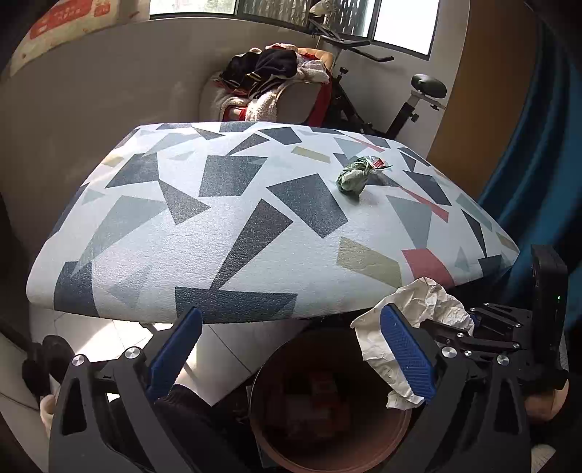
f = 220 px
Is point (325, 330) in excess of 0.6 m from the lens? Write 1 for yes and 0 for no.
0

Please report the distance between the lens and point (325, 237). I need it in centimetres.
That's 27.4 cm.

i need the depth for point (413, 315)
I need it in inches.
Roughly 7.6 in from the viewpoint.

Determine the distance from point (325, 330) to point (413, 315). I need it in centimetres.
About 17.8 cm, straight-line.

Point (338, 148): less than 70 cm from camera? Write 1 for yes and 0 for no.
1

